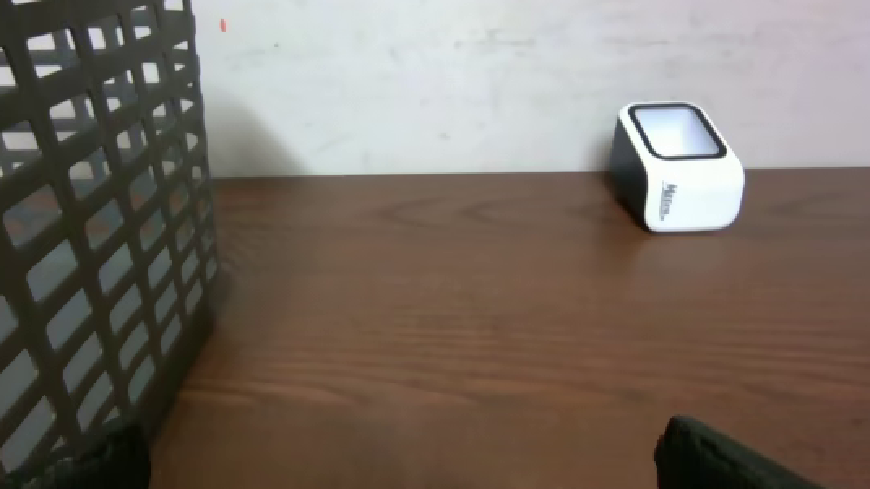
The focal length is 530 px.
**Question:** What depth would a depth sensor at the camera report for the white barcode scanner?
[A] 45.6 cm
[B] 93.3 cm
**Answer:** [A] 45.6 cm

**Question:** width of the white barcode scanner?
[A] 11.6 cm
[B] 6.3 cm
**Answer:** [A] 11.6 cm

